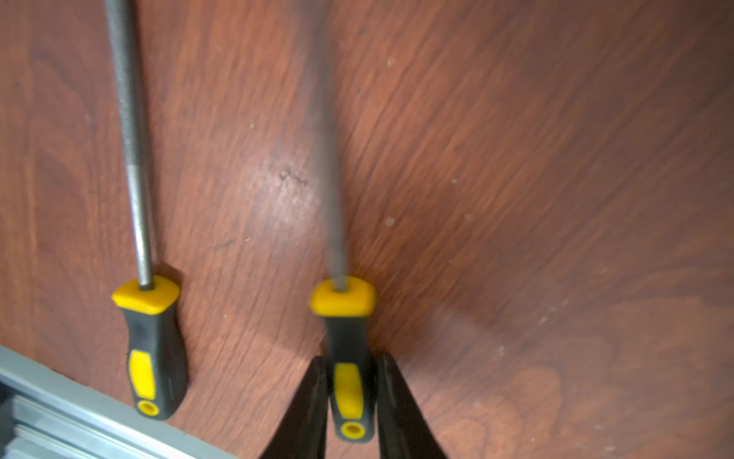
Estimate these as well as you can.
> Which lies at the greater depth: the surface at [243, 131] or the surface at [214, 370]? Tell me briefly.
The surface at [214, 370] is farther.
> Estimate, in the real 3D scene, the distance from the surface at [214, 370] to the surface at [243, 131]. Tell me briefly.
Just about 90 millimetres.
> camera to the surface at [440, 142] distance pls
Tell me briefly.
The camera is 63 millimetres from the surface at [440, 142].
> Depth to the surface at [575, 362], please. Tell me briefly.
Close to 86 millimetres.
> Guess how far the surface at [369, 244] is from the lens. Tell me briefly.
Depth: 76 millimetres.
